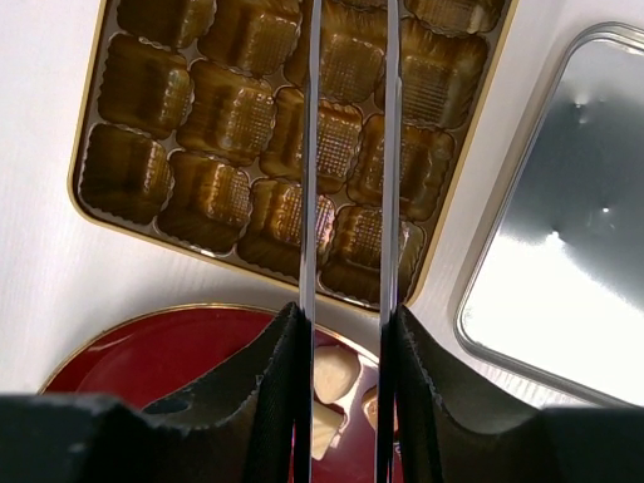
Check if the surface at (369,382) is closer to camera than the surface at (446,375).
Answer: No
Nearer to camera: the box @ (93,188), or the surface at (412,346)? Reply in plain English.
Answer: The surface at (412,346), I think.
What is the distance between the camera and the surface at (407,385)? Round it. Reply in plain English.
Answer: The camera is 9 centimeters from the surface at (407,385).
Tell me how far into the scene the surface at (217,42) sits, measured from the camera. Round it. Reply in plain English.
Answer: Roughly 25 centimeters from the viewpoint.
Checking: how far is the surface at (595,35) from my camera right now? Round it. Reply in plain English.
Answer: It's about 24 centimeters away.
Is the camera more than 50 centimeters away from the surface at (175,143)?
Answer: No
